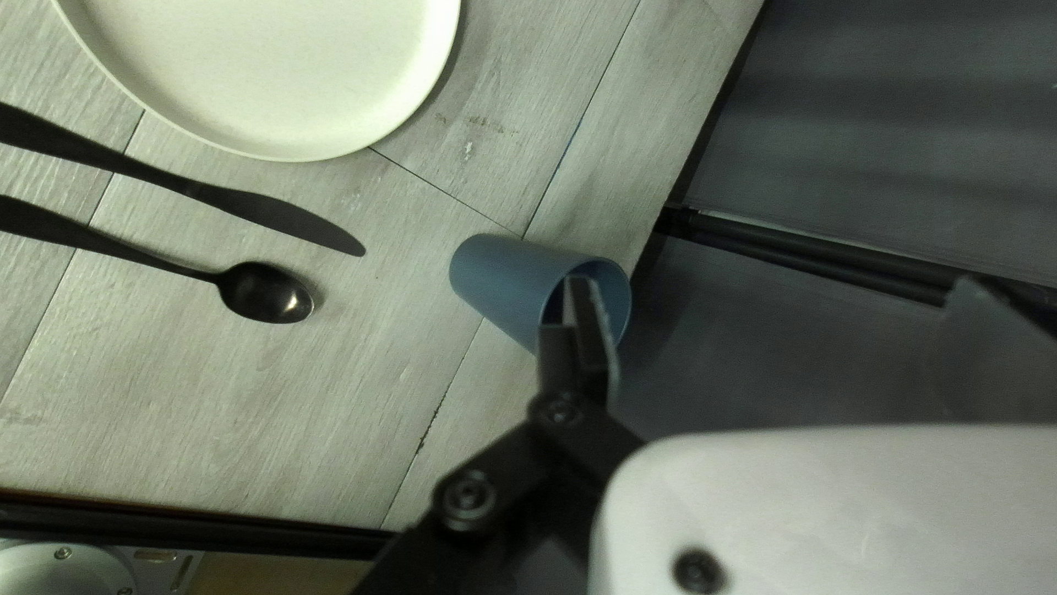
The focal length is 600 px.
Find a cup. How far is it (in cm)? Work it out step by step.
Location: (511, 280)
Edges: (525, 348), (549, 247)
Apparent size = sqrt((549 - 525)**2 + (348 - 247)**2) = 104 px
Physical size ~ 7.8 cm
Distance from the camera = focal length * physical size / apparent size = 600 * 7.8 / 104 = 45.0 cm
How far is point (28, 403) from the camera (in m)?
0.376
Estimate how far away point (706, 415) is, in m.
0.624
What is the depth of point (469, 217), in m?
0.526
